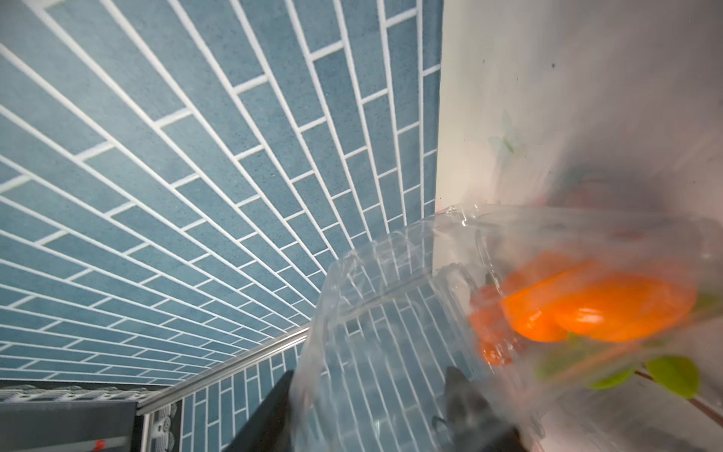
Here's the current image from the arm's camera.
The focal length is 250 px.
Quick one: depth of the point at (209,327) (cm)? Its depth is about 57.3 centimetres.
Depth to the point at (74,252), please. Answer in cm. The camera is 31.4 centimetres from the point at (74,252).
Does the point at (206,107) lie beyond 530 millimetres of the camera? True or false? false
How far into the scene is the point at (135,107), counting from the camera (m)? Depth: 0.231 metres.
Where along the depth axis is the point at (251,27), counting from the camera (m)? Roughly 0.219 metres from the viewpoint.
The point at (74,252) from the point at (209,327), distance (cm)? It's about 31.4 centimetres.
